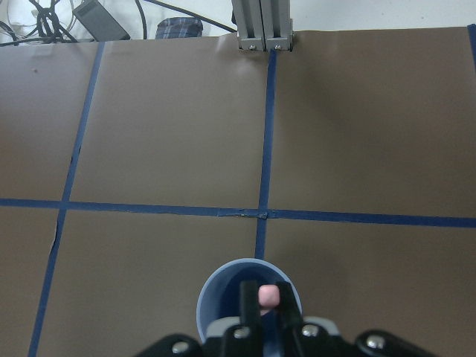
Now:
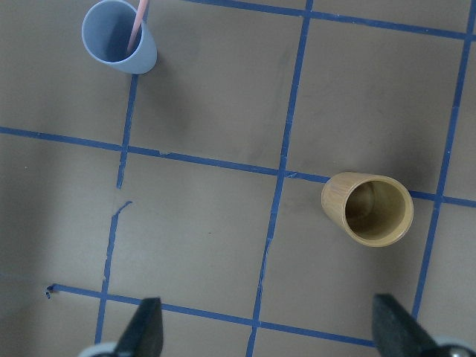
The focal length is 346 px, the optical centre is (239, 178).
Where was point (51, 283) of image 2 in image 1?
out of view
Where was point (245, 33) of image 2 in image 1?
[415, 260]
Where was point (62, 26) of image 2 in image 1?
[146, 267]
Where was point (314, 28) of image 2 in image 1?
out of view
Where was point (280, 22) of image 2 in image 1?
[465, 239]
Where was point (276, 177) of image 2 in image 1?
out of view
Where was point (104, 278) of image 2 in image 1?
out of view
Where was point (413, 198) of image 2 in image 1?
out of view
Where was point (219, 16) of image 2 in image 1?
[370, 238]
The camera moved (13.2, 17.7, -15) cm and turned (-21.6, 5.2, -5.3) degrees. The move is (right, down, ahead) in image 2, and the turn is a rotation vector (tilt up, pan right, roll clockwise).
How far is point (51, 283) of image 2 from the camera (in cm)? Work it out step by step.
Same point in image 1: out of view, so can't triangulate
Depth ≈ 56.0 cm
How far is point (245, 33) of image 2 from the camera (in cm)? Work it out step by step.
Same point in image 1: (415, 260)
Lens distortion: small
Corrected for the turn = (415, 260) rotated by (21.6, -5.2, 5.3) degrees = (371, 141)
Parallax in x = 371 − 245 = 126 px
Pixels from centre = 371 − 239 = 132 px
Depth = (focal length × move right − pixels from centre × move ahead) / parallax = (346 × 13.2 − 132 × (-15)) / 126 = (4567.2 − (-1980)) / 126 = 6547.2 / 126 = 52.0 cm
